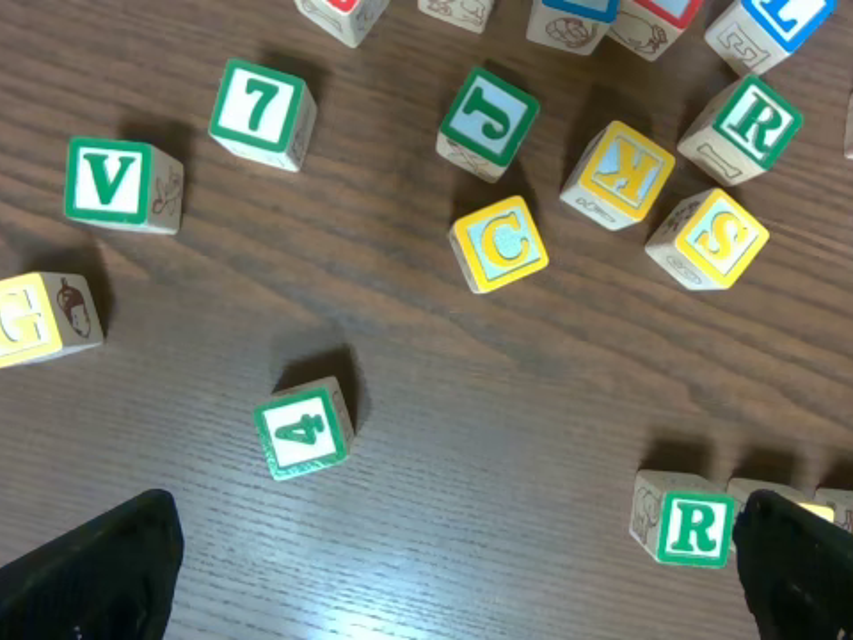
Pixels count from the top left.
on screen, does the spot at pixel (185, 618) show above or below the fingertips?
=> below
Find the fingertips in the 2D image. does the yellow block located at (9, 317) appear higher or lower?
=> higher
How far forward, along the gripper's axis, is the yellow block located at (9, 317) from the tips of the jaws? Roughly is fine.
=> 12 cm
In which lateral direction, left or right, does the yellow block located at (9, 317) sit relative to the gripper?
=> left
